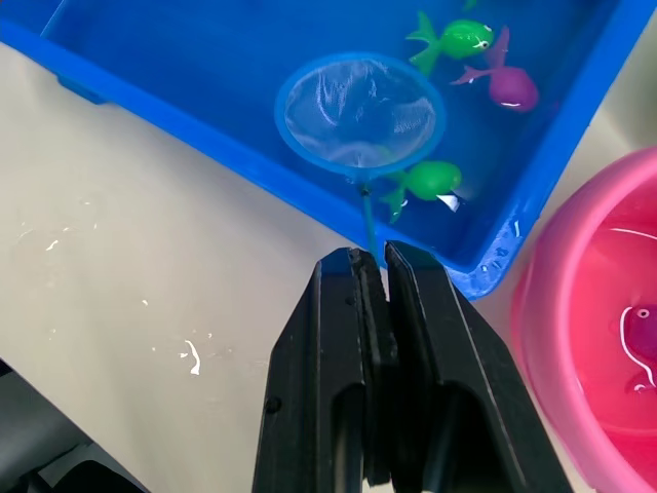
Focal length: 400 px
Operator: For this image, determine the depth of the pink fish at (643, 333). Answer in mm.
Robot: 178
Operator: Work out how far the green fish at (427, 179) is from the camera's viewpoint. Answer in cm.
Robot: 18.9
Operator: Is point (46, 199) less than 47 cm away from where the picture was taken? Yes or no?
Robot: Yes
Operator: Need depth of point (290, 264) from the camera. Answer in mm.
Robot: 212
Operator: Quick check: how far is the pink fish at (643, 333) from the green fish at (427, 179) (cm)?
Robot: 11.8
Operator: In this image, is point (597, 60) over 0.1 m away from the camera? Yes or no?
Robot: Yes
